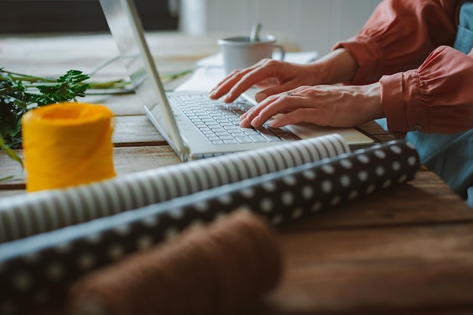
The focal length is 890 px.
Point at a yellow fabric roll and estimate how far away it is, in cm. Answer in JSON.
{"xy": [67, 145], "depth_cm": 89.2}
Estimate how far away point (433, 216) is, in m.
0.910
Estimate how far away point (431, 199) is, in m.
0.947
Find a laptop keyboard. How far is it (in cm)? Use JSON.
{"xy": [226, 120], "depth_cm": 116.3}
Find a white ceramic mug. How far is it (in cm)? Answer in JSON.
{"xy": [247, 51], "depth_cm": 147.4}
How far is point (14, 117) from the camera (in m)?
1.128
